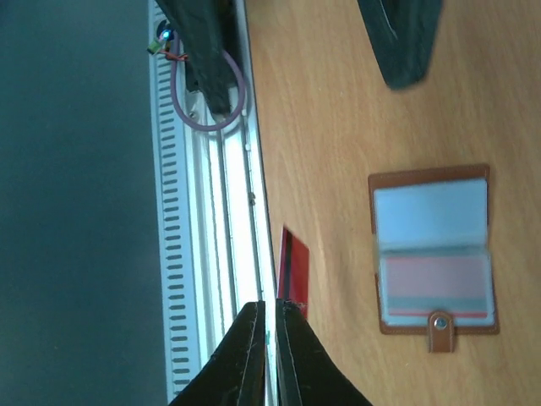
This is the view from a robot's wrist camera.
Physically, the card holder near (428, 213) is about 14.9 cm in length.
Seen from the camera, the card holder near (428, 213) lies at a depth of 30.0 cm.
